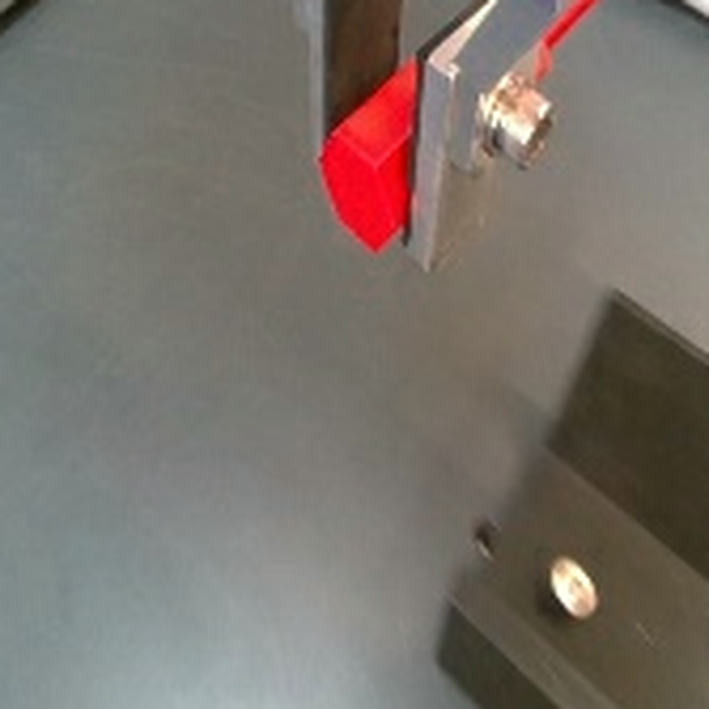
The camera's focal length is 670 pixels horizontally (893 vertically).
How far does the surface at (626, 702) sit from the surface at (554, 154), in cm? 14.9
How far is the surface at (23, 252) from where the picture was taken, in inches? 9.7
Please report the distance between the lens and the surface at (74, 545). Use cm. 20.1
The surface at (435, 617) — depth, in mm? 189
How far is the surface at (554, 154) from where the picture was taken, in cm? 25.3
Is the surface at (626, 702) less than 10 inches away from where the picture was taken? Yes
